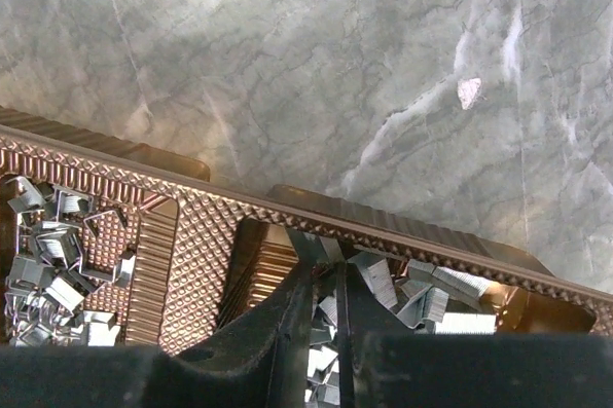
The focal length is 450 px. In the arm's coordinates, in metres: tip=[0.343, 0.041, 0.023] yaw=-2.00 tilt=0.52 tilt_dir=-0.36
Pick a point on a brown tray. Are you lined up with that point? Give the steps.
Brown tray: at (4, 146)
Where the gripper would land: (330, 254)
Gap right in the picture ≈ -0.069 m
Gap up in the picture ≈ 0.050 m
Picture right, in the arm's axes = (cos(yaw), sin(yaw)) = (cos(-2.00), sin(-2.00)) = (-0.416, -0.909)
Picture up, in the arm's axes = (-sin(yaw), cos(yaw)) = (0.909, -0.416)
Move = gap right · picture right + gap up · picture up = -0.069 · (-0.416, -0.909) + 0.050 · (0.909, -0.416) = (0.074, 0.042) m
New position = tip + move = (0.343, 0.041) + (0.074, 0.042) = (0.417, 0.083) m
Distance to move = √(0.074² + 0.042²) = 0.085 m
Lined up (within 0.02 m)? 0.085 ≥ 0.02, so no
